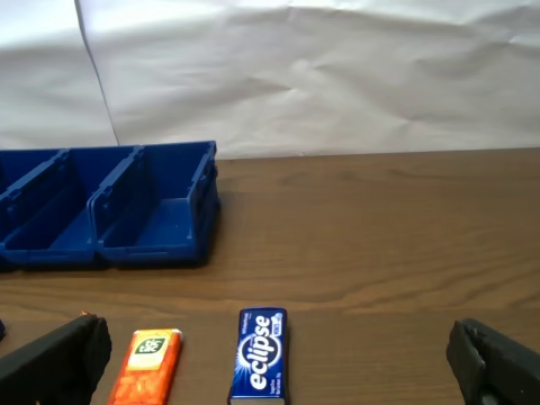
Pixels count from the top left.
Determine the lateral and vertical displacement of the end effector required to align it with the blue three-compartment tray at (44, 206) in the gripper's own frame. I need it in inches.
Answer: 11.0 inches to the left, then 5.0 inches down
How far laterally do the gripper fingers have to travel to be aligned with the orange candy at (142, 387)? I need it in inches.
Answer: 3.8 inches to the left
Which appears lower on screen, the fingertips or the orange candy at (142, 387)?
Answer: the orange candy at (142, 387)
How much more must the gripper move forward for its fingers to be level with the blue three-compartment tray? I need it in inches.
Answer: 11.5 inches
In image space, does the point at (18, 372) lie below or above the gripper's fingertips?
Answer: below
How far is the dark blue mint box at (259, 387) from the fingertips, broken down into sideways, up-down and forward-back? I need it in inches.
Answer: 0.6 inches to the left, then 5.7 inches down, then 3.3 inches forward
